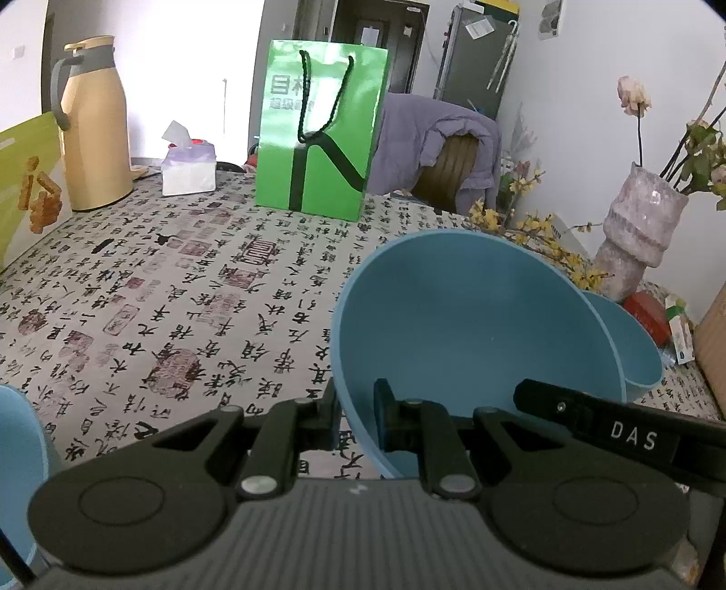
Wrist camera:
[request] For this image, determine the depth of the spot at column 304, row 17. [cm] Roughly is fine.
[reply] 289 centimetres
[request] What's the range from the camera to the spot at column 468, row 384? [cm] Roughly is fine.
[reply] 20 centimetres
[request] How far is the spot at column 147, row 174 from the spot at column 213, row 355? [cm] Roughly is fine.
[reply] 57 centimetres
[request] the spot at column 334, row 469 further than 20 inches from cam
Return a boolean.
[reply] false
